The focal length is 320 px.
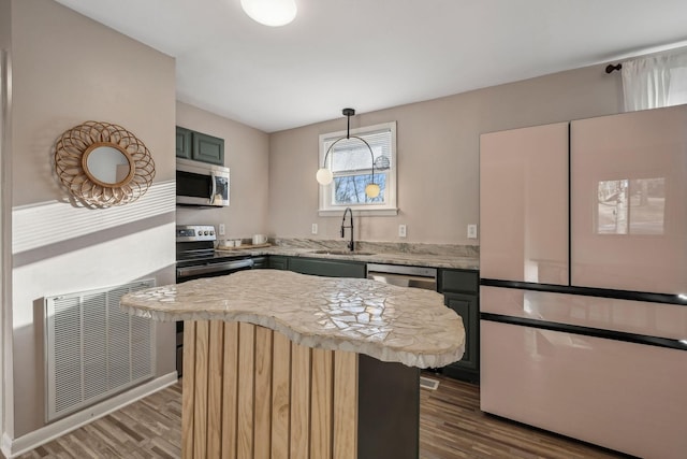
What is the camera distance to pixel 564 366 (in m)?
1.86

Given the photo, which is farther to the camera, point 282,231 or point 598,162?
point 282,231

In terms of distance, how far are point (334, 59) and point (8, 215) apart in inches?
89.4

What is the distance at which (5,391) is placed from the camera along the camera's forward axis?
1.79 m

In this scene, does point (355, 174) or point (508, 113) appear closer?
point (508, 113)

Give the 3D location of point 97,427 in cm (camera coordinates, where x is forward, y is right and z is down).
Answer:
(195, -153, 122)

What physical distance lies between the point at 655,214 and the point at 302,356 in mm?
1924

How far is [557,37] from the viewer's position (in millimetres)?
2123

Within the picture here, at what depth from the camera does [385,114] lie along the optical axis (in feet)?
11.5

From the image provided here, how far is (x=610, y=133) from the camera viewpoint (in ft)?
5.74

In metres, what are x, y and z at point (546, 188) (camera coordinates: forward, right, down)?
(1.91, 1.23, -0.25)

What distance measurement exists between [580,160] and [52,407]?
11.1ft

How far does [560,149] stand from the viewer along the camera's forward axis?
188cm

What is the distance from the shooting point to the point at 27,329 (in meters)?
1.76

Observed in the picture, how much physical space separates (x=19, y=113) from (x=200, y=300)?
1621 millimetres

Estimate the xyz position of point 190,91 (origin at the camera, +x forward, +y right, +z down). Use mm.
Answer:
(3102, -1505, -1352)

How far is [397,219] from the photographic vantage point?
3.43m

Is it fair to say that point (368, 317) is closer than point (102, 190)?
Yes

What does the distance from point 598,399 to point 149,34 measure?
11.9 ft

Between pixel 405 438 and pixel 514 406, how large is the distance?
115 cm

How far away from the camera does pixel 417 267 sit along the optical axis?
269cm

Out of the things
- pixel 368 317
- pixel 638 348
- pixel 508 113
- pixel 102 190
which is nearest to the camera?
pixel 368 317

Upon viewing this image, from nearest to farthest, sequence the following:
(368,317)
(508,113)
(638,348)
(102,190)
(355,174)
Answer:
(368,317)
(638,348)
(102,190)
(508,113)
(355,174)
